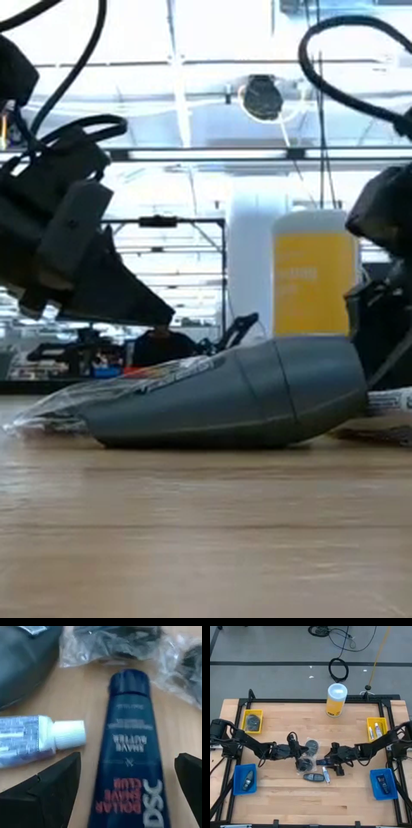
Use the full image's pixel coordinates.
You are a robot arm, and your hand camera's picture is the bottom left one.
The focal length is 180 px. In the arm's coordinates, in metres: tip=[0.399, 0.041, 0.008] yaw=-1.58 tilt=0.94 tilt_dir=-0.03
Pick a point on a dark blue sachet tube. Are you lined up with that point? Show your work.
Dark blue sachet tube: pixel (129, 738)
Spot straight below the gripper: (127, 760)
Offset right in the picture ~ 0.000 m
Offset up in the picture ~ 0.007 m
Picture right, in the arm's axes = (cos(yaw), sin(yaw)) = (cos(-1.58), sin(-1.58)) = (-0.009, -1.000)
Picture up, in the arm's axes = (-sin(yaw), cos(yaw)) = (1.000, -0.009)
Move = offset right * picture right + offset up * picture up = 0.000 * (-0.009, -1.000) + 0.007 * (1.000, -0.009) = (0.007, 0.000) m
Goal = tip + move = (0.399, 0.041) + (0.007, 0.000) = (0.406, 0.041) m
Length of the move = sqrt(0.007**2 + 0.000**2) = 0.007 m
Lined up (within 0.02 m)? 0.007 < 0.02, so yes
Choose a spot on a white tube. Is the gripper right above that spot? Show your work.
White tube: pixel (2, 740)
Spot straight below the gripper: (127, 760)
Offset right in the picture ~ -0.070 m
Offset up in the picture ~ 0.004 m
Picture right, in the arm's axes = (cos(yaw), sin(yaw)) = (cos(-1.58), sin(-1.58)) = (-0.009, -1.000)
Picture up, in the arm's axes = (-sin(yaw), cos(yaw)) = (1.000, -0.009)
Move = offset right * picture right + offset up * picture up = -0.070 * (-0.009, -1.000) + 0.004 * (1.000, -0.009) = (0.005, 0.070) m
Goal = tip + move = (0.399, 0.041) + (0.005, 0.070) = (0.404, 0.111) m
Length of the move = sqrt(0.005**2 + 0.070**2) = 0.070 m
Lined up (within 0.02 m)? 0.070 >= 0.02, so no
